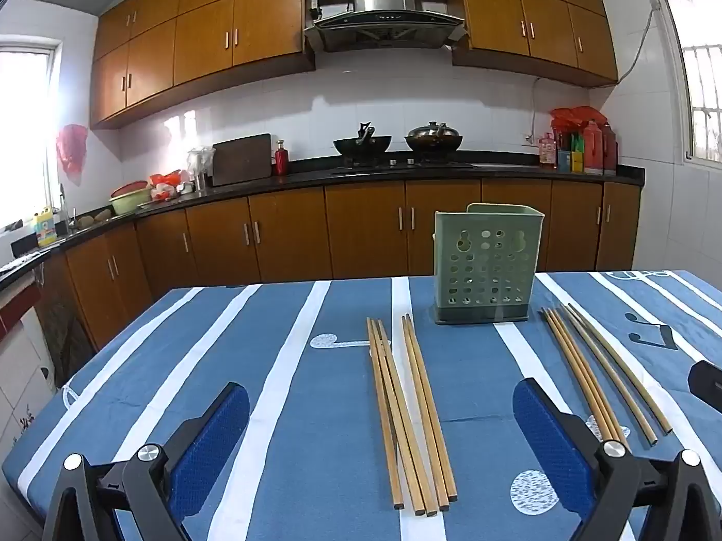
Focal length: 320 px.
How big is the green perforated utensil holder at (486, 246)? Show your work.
Real size ≈ 15.4 cm
Opposite edges: (489, 203), (489, 322)
Apparent size = 322 - 203 = 119 px
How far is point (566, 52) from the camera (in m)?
1.283
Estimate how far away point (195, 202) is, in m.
1.377
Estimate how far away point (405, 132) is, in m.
1.821
